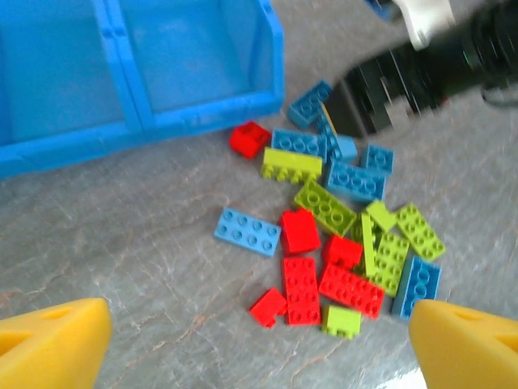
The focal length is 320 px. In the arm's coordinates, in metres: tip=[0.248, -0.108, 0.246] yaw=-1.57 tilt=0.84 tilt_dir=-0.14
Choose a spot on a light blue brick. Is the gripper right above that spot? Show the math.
Light blue brick: pixel (304, 109)
Going straight down, the gripper lands at: (224, 320)
Gap right in the image ≈ 0.090 m
Gap up in the image ≈ 0.240 m
Image right, in the arm's axes = (cos(yaw), sin(yaw)) = (cos(-1.57), sin(-1.57)) = (0.001, -1.000)
Image up, in the arm's axes = (-sin(yaw), cos(yaw)) = (1.000, 0.001)
Move = gap right × image right + gap up × image up = 0.090 × (0.001, -1.000) + 0.240 × (1.000, 0.001) = (0.240, -0.090) m
Target = tip + move = (0.248, -0.108) + (0.240, -0.090) = (0.488, -0.198) m
Distance to move = √(0.240² + (-0.090)²) = 0.256 m
Lined up (within 0.02 m)? 0.256 ≥ 0.02, so no
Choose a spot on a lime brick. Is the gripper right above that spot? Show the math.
Lime brick: pixel (335, 218)
Going straight down, the gripper lands at: (224, 320)
Gap right in the image ≈ 0.117 m
Gap up in the image ≈ 0.103 m
Image right, in the arm's axes = (cos(yaw), sin(yaw)) = (cos(-1.57), sin(-1.57)) = (0.001, -1.000)
Image up, in the arm's axes = (-sin(yaw), cos(yaw)) = (1.000, 0.001)
Move = gap right × image right + gap up × image up = 0.117 × (0.001, -1.000) + 0.103 × (1.000, 0.001) = (0.103, -0.117) m
Target = tip + move = (0.248, -0.108) + (0.103, -0.117) = (0.351, -0.225) m
Distance to move = √(0.103² + (-0.117)²) = 0.156 m
Lined up (within 0.02 m)? 0.156 ≥ 0.02, so no
